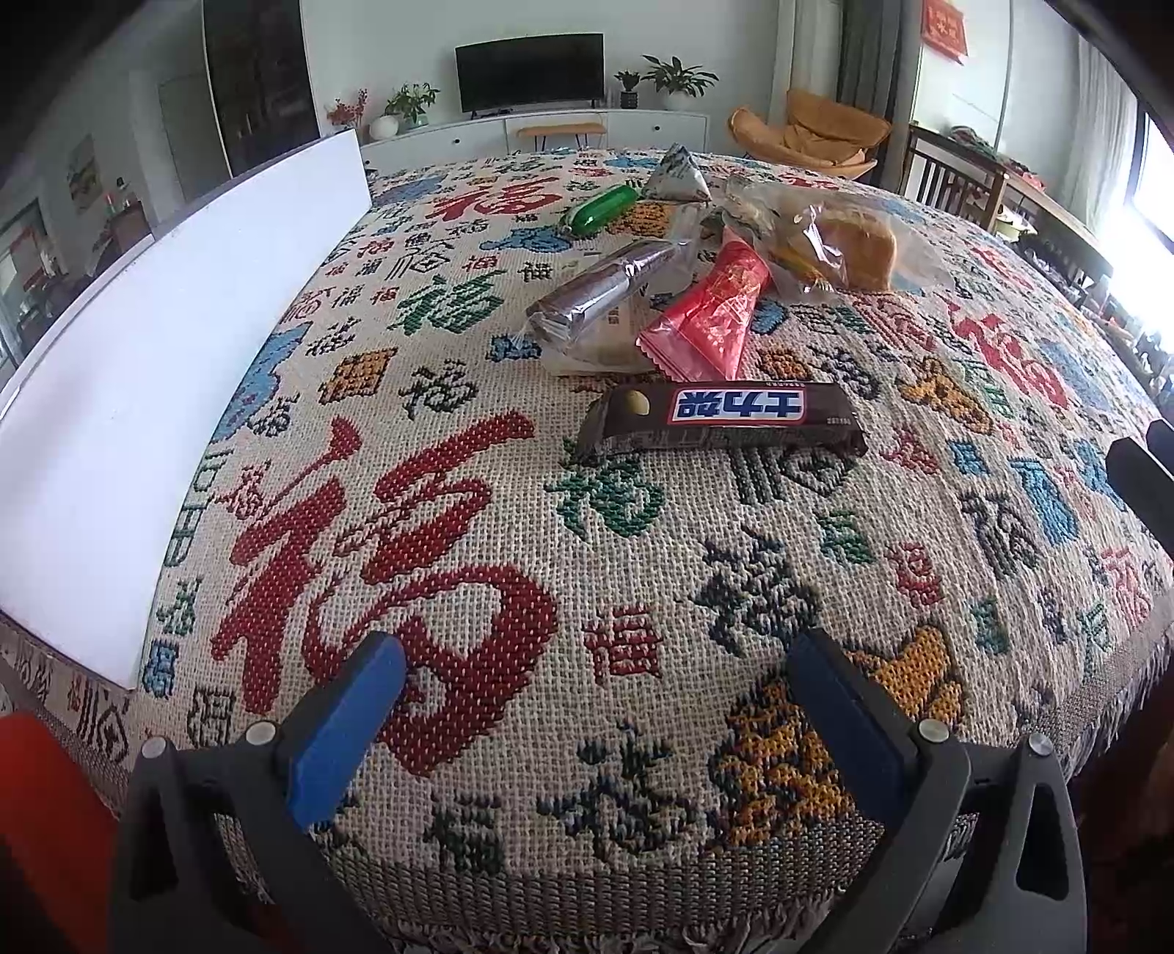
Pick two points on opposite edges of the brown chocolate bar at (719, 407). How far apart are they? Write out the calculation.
Actual span ≈ 2.2 cm
Opposite edges: (719, 382), (720, 448)
Span in pixels = √((720 - 719)² + (448 - 382)²) = 66 px
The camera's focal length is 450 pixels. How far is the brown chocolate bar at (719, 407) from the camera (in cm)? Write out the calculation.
Depth = focal length × actual span / span in pixels = 450 × 2.2 / 66 = 15.0 cm
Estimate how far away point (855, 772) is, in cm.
6.6
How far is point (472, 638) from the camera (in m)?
0.115
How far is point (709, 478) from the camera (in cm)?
14.5
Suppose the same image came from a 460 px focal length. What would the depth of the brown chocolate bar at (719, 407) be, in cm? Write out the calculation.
Depth = focal length × actual span / span in pixels = 460 × 2.2 / 66 = 15.3 cm
